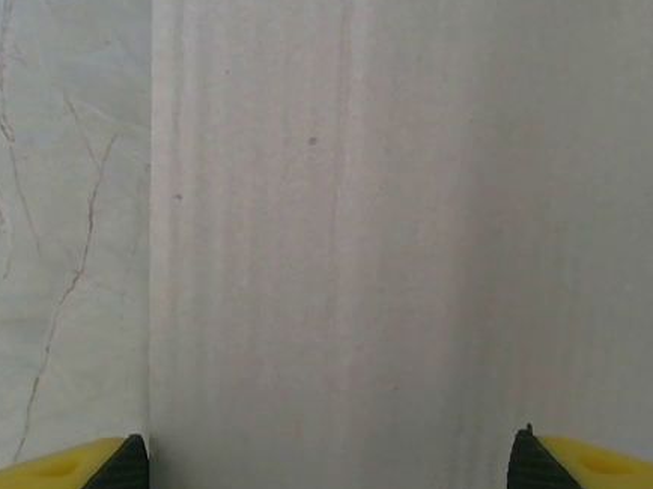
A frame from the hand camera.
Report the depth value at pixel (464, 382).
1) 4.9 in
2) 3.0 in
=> 1
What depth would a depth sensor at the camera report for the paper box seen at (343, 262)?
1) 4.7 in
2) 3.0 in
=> 1
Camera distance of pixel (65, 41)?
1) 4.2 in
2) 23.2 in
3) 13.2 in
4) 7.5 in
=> 1
